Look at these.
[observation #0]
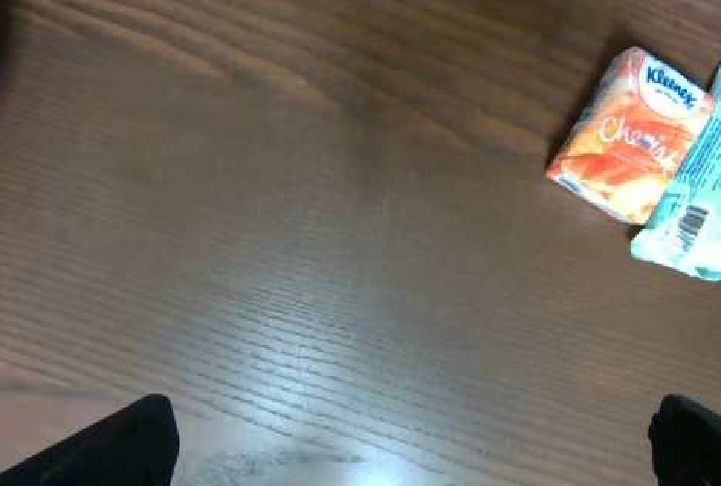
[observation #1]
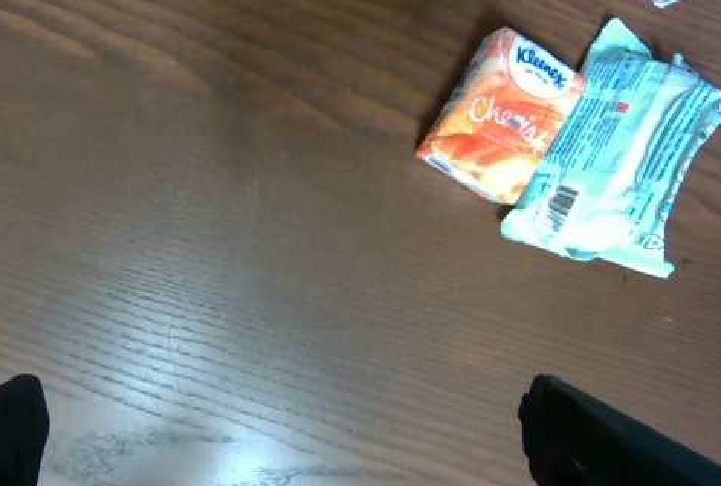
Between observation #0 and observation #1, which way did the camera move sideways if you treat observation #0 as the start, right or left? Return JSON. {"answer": "right"}
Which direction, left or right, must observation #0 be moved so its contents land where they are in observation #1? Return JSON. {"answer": "left"}
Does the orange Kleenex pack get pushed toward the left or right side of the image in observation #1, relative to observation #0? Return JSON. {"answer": "left"}
